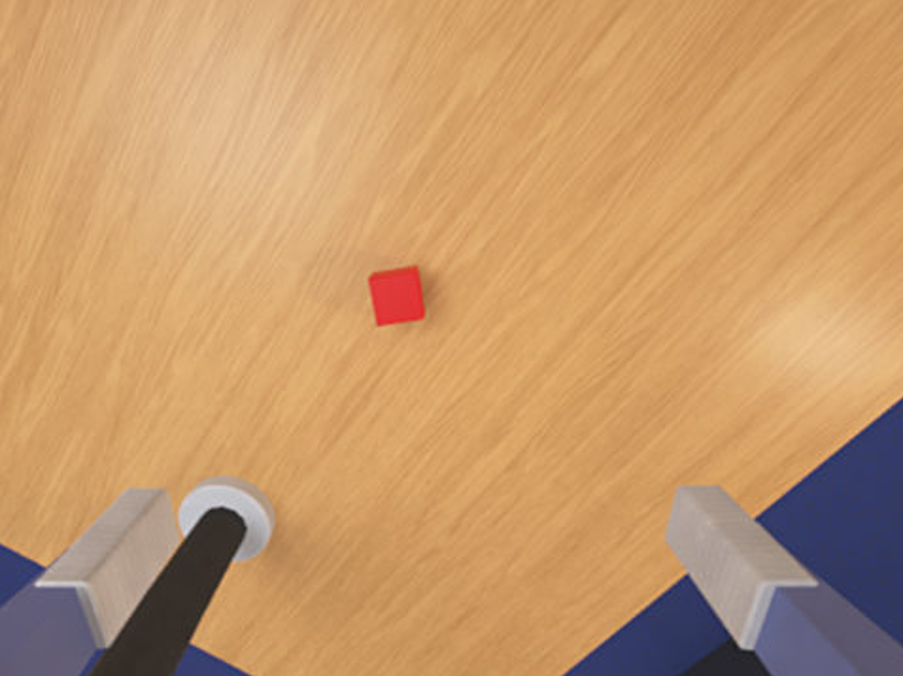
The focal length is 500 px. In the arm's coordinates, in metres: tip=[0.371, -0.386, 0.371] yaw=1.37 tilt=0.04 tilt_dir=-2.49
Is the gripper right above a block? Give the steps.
Block: at (397, 295)
Where the gripper would land: (429, 285)
Offset right in the picture: about -0.024 m
Offset up in the picture: about -0.002 m
Picture right, in the arm's axes = (cos(yaw), sin(yaw)) = (cos(1.37), sin(1.37)) = (0.199, 0.980)
Picture up, in the arm's axes = (-sin(yaw), cos(yaw)) = (-0.980, 0.199)
Move = offset right * picture right + offset up * picture up = -0.024 * (0.199, 0.980) + (-0.002) * (-0.980, 0.199) = (-0.003, -0.024) m
Target = tip + move = (0.371, -0.386) + (-0.003, -0.024) = (0.368, -0.410) m
Distance to move = sqrt((-0.003)^2 + (-0.024)^2) = 0.024 m
Lined up (within 0.02 m)? 0.024 >= 0.02, so no
